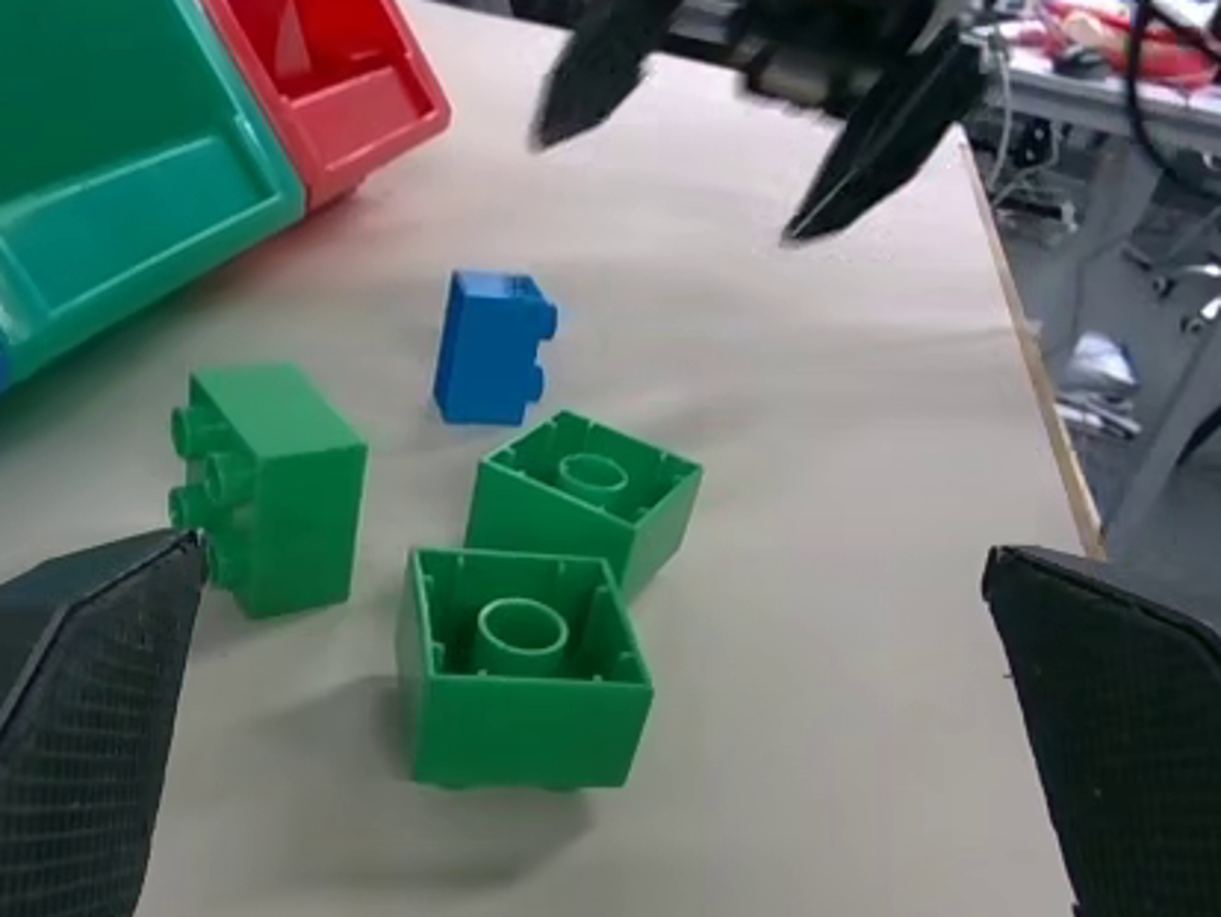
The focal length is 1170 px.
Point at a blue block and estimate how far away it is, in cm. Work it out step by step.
Position in the image: (499, 314)
Opposite edges: (483, 422), (508, 274)
Apparent size = √((508 - 483)² + (422 - 274)²) = 150 px
Actual size ≈ 3.4 cm
Depth = focal length · actual size / apparent size = 1170 · 3.4 / 150 = 26.5 cm
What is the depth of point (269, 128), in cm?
29.4
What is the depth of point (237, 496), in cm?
18.3
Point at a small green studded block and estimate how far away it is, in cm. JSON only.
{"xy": [275, 461], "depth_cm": 18.0}
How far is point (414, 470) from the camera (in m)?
0.246
